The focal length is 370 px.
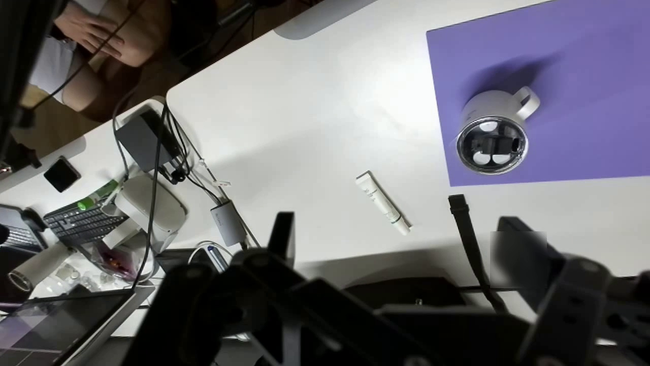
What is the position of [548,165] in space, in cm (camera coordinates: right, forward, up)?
(33.6, 56.5, 3.0)

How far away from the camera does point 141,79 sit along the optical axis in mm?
1310

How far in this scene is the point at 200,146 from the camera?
0.804 meters

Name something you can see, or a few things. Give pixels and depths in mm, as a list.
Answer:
- hub (228,224): 872 mm
- mug (489,103): 492 mm
- glossy round lid (492,145): 482 mm
- keyboard (76,219): 1010 mm

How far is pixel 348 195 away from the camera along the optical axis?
2.411 feet

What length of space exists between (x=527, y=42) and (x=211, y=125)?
22.59 inches

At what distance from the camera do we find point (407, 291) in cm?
74.1

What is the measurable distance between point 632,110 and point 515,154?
0.551 ft

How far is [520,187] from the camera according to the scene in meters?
0.601

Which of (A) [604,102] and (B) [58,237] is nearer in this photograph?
(A) [604,102]

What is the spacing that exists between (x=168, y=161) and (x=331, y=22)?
1.592 feet

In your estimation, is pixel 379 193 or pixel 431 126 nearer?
pixel 431 126

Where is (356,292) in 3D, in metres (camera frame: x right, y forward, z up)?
(0.066, 0.842, -0.242)

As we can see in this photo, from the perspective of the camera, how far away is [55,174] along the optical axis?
3.310ft

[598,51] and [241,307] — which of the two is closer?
[241,307]

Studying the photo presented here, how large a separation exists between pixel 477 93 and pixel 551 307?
0.511 metres

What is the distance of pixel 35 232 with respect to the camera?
1256 millimetres

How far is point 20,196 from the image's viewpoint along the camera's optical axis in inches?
47.70
